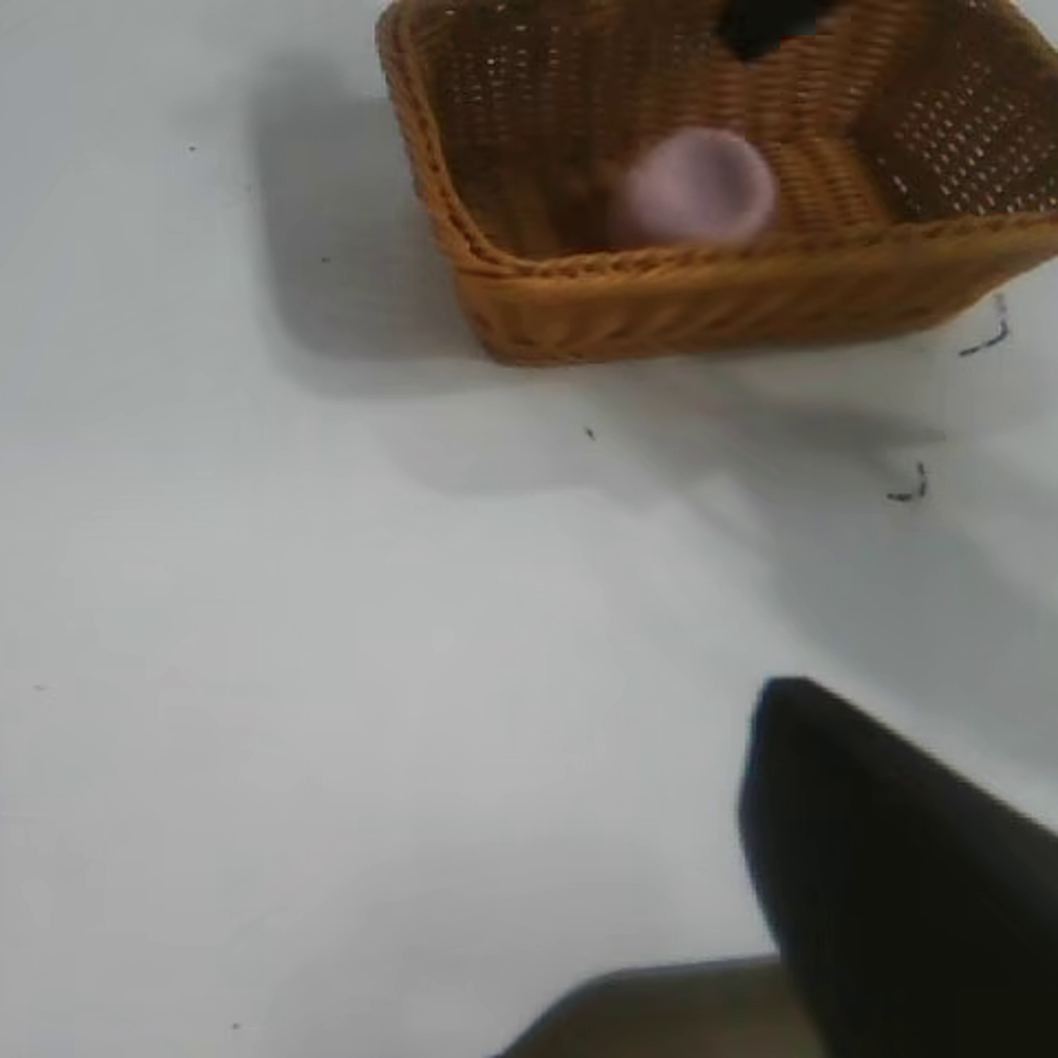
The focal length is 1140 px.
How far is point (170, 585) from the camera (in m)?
0.383
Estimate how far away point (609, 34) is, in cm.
47.1
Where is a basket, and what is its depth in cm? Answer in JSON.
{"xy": [688, 298], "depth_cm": 39.4}
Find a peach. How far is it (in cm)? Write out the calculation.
Location: (693, 186)
Endpoints: (622, 186), (774, 186)
Size in pixels = 774 - 622 = 152 px
Physical size ≈ 5.6 cm
Depth = focal length × physical size / size in pixels = 1140 × 5.6 / 152 = 42.0 cm
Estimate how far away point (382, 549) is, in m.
0.393
